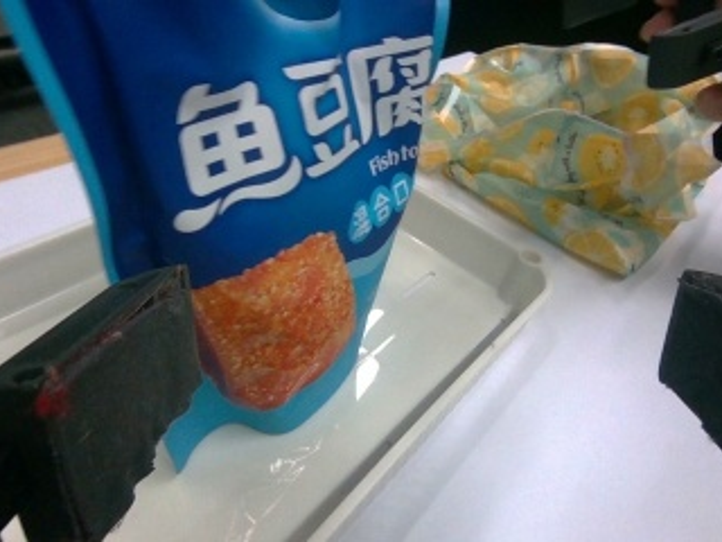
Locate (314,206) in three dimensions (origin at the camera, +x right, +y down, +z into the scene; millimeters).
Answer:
(-16, -22, 172)

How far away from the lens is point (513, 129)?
385 mm

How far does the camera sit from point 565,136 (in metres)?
0.360

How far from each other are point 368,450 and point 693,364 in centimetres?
17.5

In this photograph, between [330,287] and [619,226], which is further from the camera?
[619,226]

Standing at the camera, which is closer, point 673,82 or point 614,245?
point 673,82

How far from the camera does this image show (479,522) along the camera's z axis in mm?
214

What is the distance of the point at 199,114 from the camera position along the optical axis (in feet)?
0.422

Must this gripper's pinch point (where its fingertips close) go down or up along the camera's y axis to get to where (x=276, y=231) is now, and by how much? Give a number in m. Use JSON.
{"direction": "up", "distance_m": 0.021}

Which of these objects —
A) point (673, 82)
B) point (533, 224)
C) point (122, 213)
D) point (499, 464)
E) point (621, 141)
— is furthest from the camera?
point (533, 224)

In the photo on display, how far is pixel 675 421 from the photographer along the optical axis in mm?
266

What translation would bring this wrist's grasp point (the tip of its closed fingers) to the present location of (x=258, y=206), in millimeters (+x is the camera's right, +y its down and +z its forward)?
(-47, -28, 41)

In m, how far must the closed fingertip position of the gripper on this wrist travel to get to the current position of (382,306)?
0.190

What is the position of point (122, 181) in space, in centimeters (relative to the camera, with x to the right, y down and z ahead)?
(-6.0, -2.2, 12.5)

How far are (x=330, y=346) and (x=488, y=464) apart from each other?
98 mm

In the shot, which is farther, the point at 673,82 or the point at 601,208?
the point at 601,208

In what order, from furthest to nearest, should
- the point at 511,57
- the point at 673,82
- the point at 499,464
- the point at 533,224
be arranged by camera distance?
the point at 511,57 > the point at 533,224 > the point at 499,464 > the point at 673,82

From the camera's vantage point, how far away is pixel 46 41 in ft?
0.321

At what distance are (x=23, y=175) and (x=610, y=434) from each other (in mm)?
442

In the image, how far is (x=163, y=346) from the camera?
3.14 inches

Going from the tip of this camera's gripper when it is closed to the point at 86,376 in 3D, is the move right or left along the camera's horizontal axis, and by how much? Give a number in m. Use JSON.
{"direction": "left", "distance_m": 0.049}

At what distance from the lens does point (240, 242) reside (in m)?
0.155

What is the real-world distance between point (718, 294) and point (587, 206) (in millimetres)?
328

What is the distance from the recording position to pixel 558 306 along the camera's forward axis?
1.060 ft

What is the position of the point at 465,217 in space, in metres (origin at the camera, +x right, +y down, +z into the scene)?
(0.069, -0.035, 0.320)

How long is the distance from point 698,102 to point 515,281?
14.8cm

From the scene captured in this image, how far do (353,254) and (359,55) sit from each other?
0.243ft
